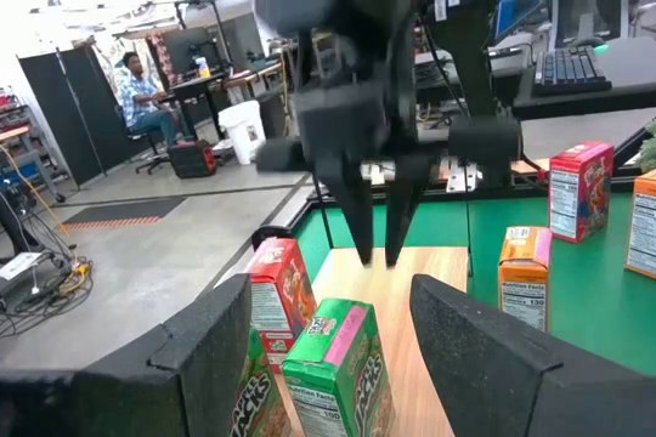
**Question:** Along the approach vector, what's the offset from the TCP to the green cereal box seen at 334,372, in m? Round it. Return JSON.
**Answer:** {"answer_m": 0.09}

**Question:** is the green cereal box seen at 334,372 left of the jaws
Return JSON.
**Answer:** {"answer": false}

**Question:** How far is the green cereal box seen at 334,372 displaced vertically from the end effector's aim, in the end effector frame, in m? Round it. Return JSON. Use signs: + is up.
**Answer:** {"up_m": -0.11}

